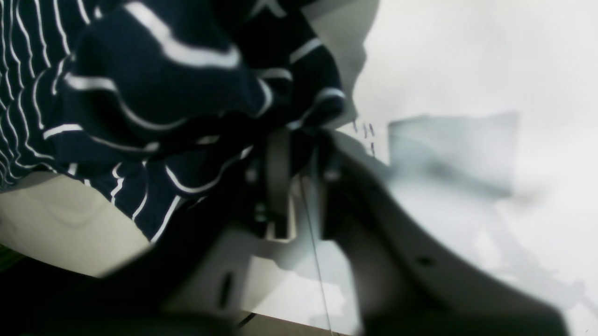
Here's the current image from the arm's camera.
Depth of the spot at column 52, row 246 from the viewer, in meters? I'd say 0.310 meters.
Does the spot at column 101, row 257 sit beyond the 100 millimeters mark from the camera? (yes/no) yes
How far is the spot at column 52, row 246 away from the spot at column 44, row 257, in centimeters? Roughly 4.5 centimeters.
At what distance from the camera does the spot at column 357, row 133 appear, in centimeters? 12.2 centimeters, roughly.
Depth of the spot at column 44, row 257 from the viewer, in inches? That's 13.0 inches.
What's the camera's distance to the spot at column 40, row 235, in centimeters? 31.5 centimeters from the camera.
